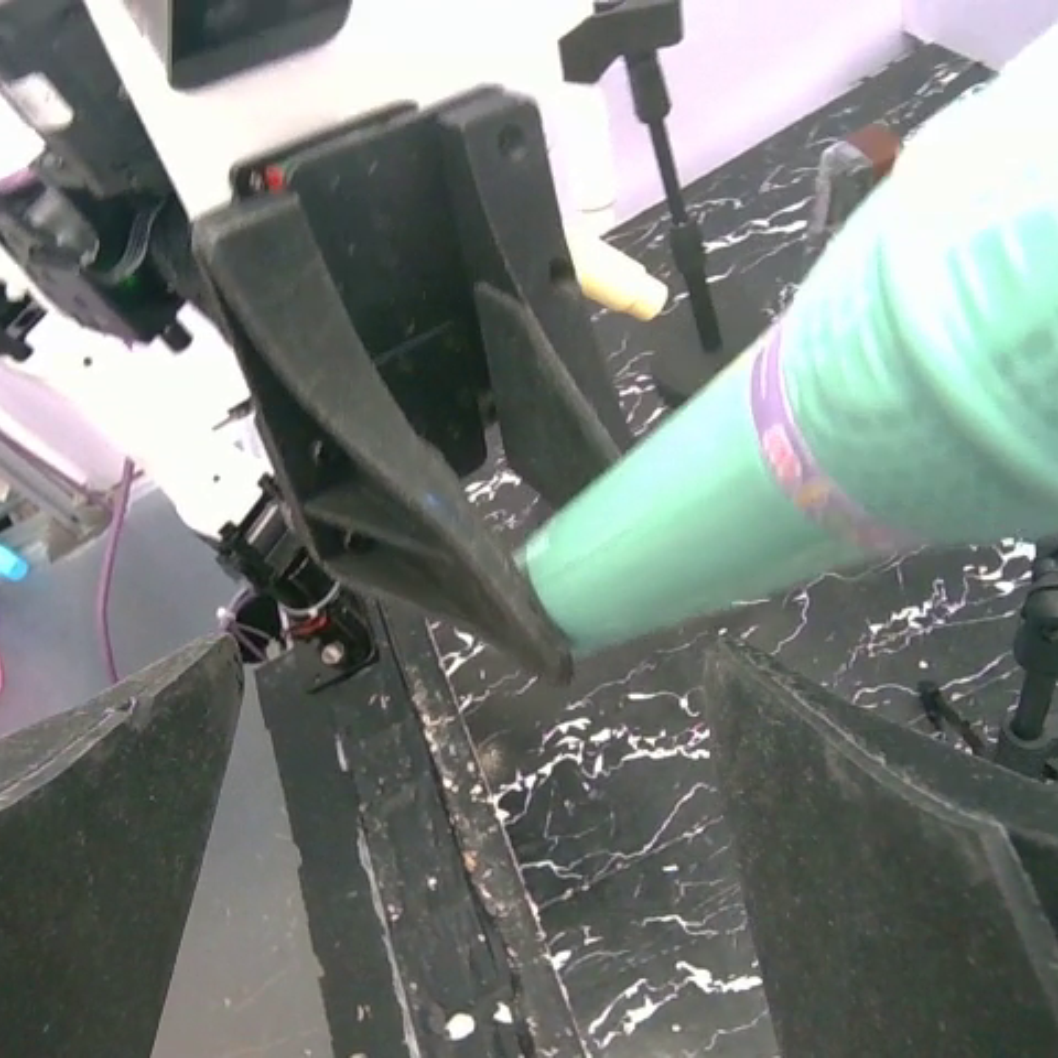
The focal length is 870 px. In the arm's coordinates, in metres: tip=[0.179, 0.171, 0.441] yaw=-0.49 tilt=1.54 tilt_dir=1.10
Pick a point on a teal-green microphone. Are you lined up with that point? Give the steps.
Teal-green microphone: pixel (964, 380)
Going straight down, the gripper lands at: (772, 1034)
Error right in the image ≈ 0.072 m
Error up in the image ≈ -0.016 m (measured in the arm's xy plane; from this camera angle, the point appears above the landing spot)
Image right, in the arm's axes = (cos(yaw), sin(yaw)) = (cos(-0.49), sin(-0.49)) = (0.882, -0.471)
Image up, in the arm's axes = (-sin(yaw), cos(yaw)) = (0.471, 0.882)
Move = error right × image right + error up × image up = 0.072 × (0.882, -0.471) + (-0.016) × (0.471, 0.882) = (0.056, -0.048) m
Target = tip + move = (0.179, 0.171) + (0.056, -0.048) = (0.235, 0.123) m
Length of the move = √(0.056² + (-0.048)²) = 0.074 m
Lined up (within 0.02 m)? 0.074 ≥ 0.02, so no
